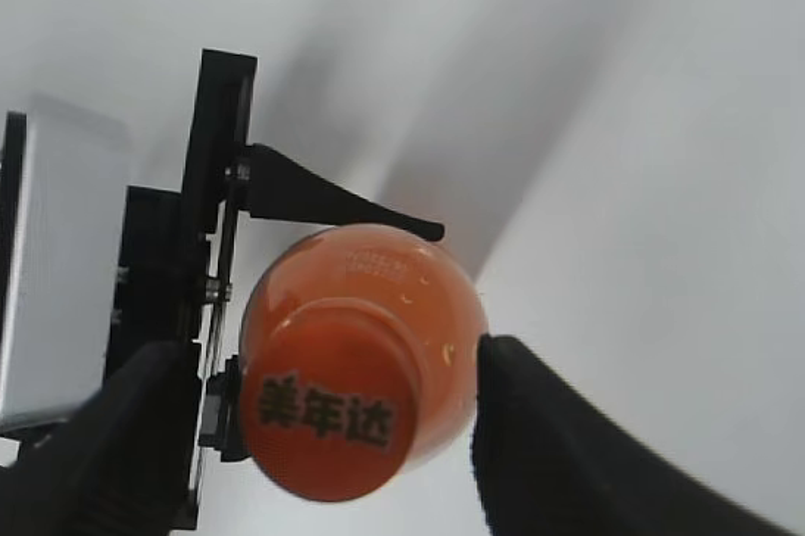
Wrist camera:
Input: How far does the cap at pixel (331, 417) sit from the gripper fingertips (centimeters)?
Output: 0.4 centimeters
